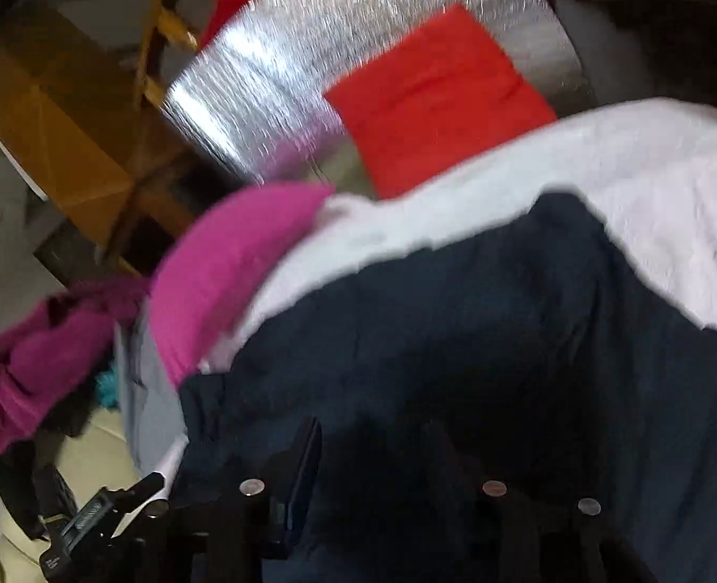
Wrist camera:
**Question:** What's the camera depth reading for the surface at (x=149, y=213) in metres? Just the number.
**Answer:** 0.762

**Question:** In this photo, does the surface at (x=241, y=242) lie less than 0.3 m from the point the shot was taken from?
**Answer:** No

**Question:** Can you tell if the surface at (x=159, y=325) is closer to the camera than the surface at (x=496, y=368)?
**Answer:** No

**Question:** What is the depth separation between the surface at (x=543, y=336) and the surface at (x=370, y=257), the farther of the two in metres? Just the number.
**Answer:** 0.318

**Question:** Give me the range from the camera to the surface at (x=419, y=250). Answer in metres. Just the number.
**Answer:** 0.251

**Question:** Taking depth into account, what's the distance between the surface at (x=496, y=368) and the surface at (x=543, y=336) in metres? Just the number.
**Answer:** 0.029

